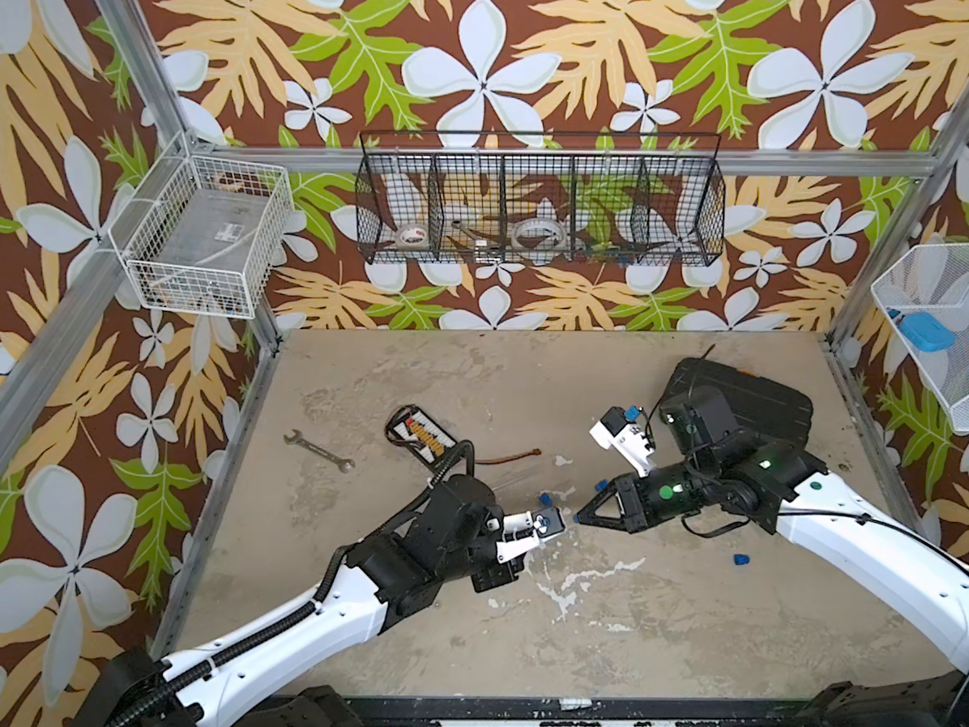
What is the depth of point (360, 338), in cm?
124.3
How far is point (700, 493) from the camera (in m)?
0.65
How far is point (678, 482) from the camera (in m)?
0.66
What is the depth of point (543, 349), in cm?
121.4
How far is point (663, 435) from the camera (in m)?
1.08
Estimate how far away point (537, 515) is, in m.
0.69
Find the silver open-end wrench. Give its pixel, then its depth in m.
(345, 464), 1.029 m
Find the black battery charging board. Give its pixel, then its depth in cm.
(409, 425), 106.2 cm
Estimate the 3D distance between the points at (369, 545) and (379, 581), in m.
0.05
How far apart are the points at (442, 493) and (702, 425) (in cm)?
27.8
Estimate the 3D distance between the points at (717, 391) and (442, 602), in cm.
52.1
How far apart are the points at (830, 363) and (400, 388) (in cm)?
87.1
